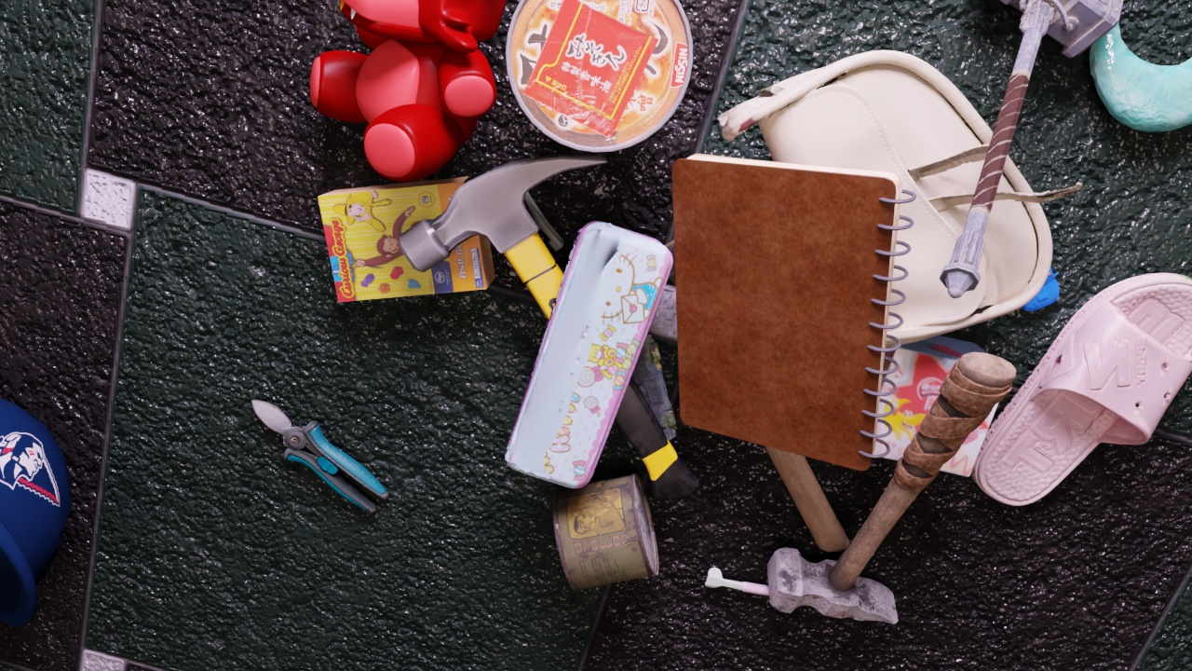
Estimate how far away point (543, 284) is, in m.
0.68
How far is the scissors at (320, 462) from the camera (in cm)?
79.2
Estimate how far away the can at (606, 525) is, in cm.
75.4
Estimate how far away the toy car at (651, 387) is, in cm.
74.2
